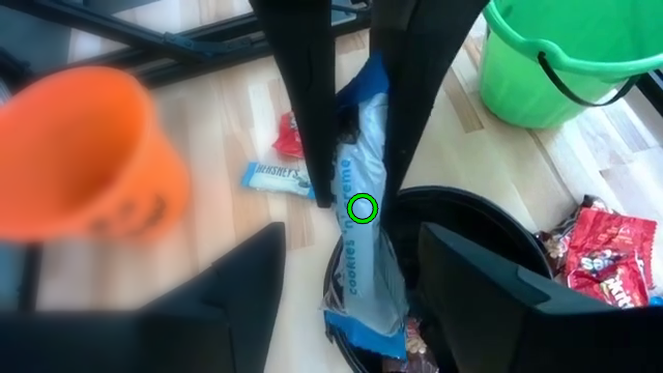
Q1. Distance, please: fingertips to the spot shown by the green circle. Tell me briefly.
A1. I estimate 0.022 m.

